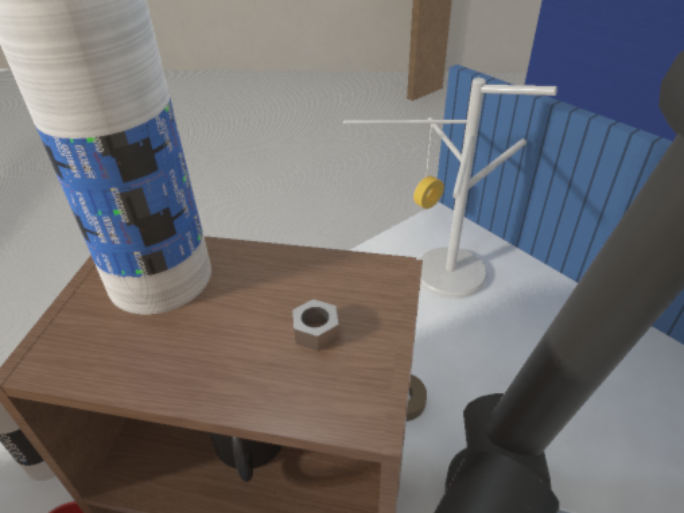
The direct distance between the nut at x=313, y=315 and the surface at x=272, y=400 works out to seven centimetres.
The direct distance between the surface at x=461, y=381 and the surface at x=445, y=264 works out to twenty-four centimetres.
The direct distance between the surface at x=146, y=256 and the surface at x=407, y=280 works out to twenty-one centimetres.
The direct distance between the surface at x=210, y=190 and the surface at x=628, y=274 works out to two hundred fifty-eight centimetres.
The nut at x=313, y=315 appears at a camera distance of forty-one centimetres.
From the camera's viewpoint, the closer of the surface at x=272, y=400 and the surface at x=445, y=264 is the surface at x=272, y=400.
